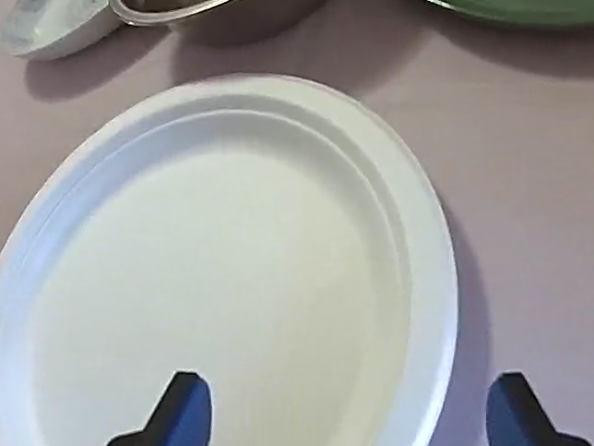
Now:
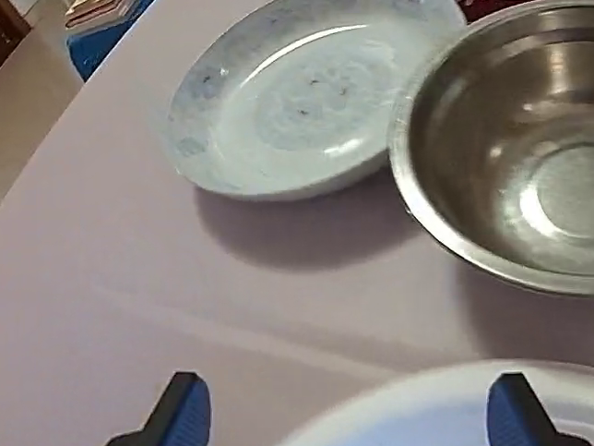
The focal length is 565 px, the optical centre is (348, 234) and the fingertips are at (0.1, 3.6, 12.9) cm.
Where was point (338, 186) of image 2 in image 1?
[108, 30]
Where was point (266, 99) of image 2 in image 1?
[73, 1]
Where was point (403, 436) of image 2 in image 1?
[122, 147]
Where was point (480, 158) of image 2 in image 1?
out of view
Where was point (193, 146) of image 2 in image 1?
[22, 42]
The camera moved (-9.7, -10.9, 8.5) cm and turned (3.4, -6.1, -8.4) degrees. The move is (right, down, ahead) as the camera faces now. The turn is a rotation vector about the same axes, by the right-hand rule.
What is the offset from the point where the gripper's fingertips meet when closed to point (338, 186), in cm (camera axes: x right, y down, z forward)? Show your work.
Same point in image 1: (108, 30)
Lens distortion: too large to triangulate
Estimated depth ≈ 25.8 cm
Right of the camera = (x − centre x) × depth / focal length = (338 − 348) × 25.8 / 565 = -0.5 cm
Down from the camera = (y − centre y) × depth / focal length = (186 − 234) × 25.8 / 565 = -2.2 cm
Offset = (right, down, depth) − fingertips = (-0.5, -2.2, 25.8) − (0.1, 3.6, 12.9) = (-0.6, -5.8, 12.9) cm
Is that point where the fingertips would close? no
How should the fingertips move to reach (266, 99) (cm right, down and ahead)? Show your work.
Same point in image 1: (73, 1)
Lens distortion: too large to triangulate
Estimated depth ≈ 33.3 cm
Right of the camera ≈ -5.0 cm
Down from the camera ≈ -8.2 cm
Offset = (right, down, depth) − fingertips = (-5.0, -8.2, 33.3) − (0.1, 3.6, 12.9) = (-5.1, -11.8, 20.4) cm
Is that point where the fingertips would close? no
